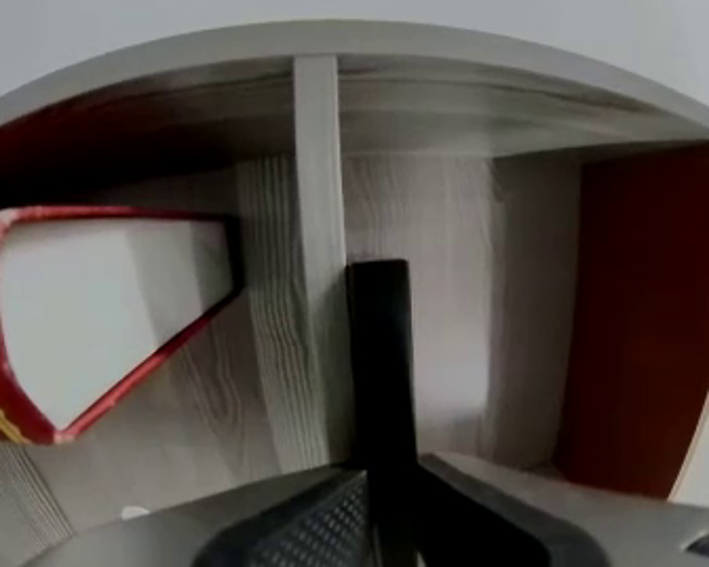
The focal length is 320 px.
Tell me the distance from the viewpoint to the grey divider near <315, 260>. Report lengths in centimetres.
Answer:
9.7cm.
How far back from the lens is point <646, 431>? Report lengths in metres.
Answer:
0.164m.
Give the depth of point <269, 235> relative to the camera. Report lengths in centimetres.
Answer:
21.5cm.
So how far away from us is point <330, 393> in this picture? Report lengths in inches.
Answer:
3.9in.
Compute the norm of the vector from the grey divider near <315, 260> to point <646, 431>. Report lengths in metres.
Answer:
0.260m.
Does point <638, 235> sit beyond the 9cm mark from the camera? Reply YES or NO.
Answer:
YES.
